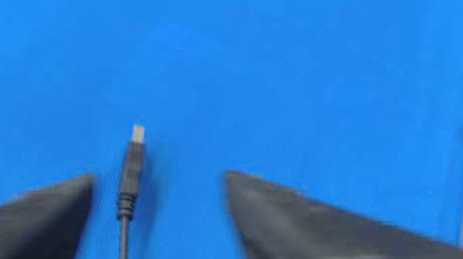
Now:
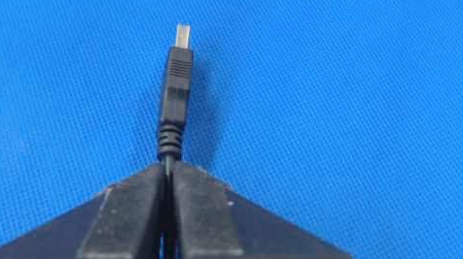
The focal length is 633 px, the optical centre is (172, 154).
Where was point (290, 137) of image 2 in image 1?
[210, 215]
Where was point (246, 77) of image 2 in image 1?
[184, 168]
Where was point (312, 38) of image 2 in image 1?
[235, 146]
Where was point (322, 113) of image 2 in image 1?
hidden
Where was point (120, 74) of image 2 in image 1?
[92, 156]
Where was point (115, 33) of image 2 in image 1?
[92, 125]
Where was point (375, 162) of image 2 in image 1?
hidden
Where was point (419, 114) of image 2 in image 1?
hidden
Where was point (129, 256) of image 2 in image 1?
on the gripper
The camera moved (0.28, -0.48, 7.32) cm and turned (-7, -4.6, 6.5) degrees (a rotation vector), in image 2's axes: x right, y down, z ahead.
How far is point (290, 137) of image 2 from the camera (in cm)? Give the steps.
Same point in image 1: (210, 215)
Lens distortion: small
Corrected for the turn = (210, 215) rotated by (7, 4.6, -6.5) degrees = (263, 130)
Parallax in x = 263 - 290 = -27 px
Pixels from centre = 263 - 172 = 91 px
Depth = (focal length · move right - pixels from centre · move ahead) / parallax = (633 · 0.28 - 91 · 7.32) / (-27) = (177.24 - 666.12) / (-27) = -488.88 / (-27) = 18.1 cm
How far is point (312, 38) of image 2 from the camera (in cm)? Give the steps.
Same point in image 1: (235, 146)
Lens distortion: small
Corrected for the turn = (235, 146) rotated by (7, 4.6, -6.5) degrees = (282, 58)
Parallax in x = 282 - 312 = -30 px
Pixels from centre = 282 - 172 = 110 px
Depth = (focal length · move right - pixels from centre · move ahead) / parallax = (633 · 0.28 - 110 · 7.32) / (-30) = (177.24 - 805.2) / (-30) = -627.96 / (-30) = 20.9 cm
